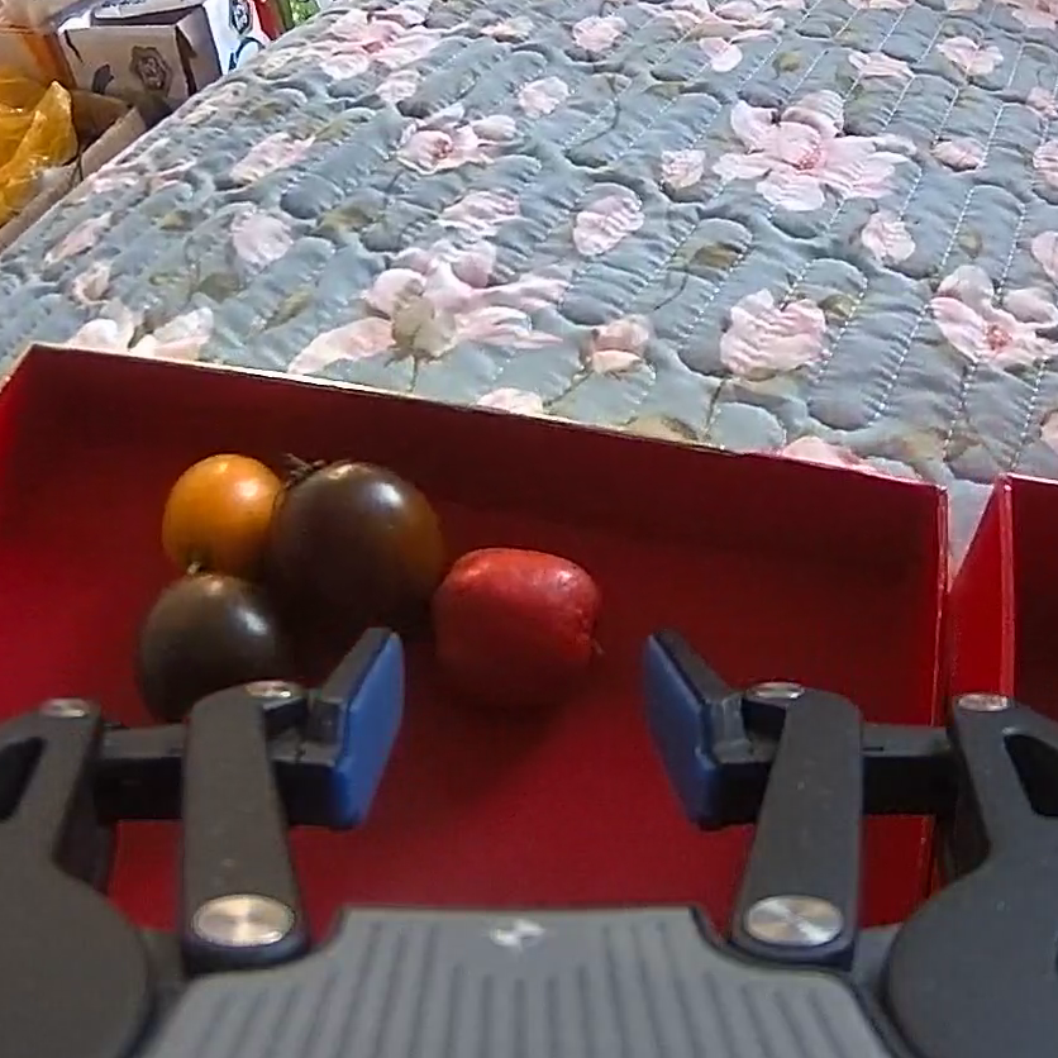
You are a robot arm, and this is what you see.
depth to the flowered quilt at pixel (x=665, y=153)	31.4 cm
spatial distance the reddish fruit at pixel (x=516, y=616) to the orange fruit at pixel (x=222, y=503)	7.2 cm
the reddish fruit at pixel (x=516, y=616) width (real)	3.0 cm
